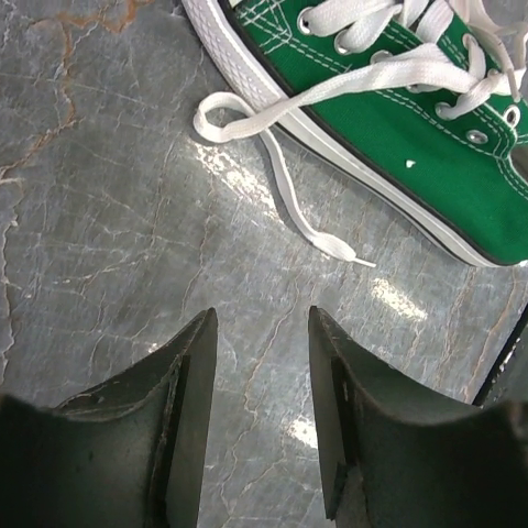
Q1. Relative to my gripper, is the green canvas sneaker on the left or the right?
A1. right

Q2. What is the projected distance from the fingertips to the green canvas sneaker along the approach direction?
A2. 9.0 cm

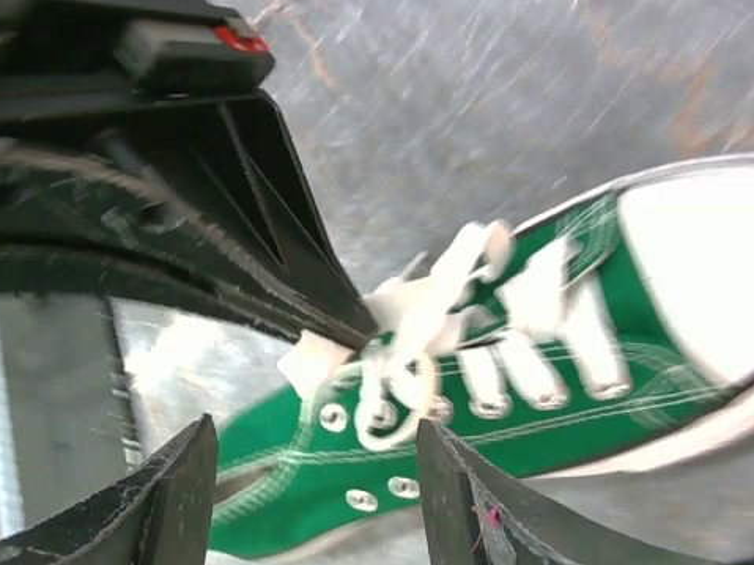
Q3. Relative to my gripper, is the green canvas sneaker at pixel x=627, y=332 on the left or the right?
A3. right

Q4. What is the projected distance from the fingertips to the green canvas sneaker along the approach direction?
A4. 3.9 cm

